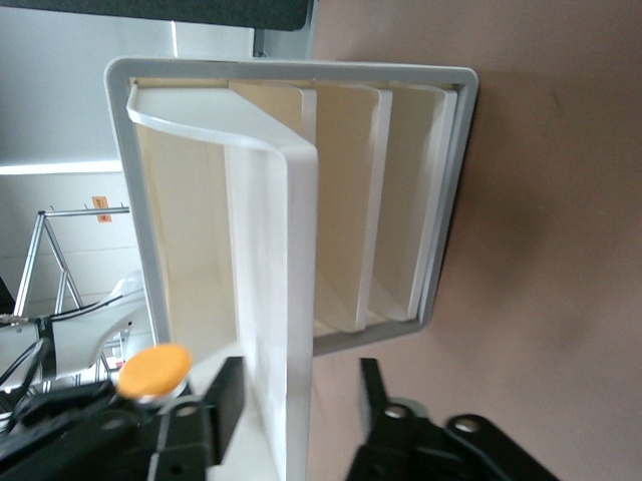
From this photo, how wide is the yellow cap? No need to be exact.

0.04 m.

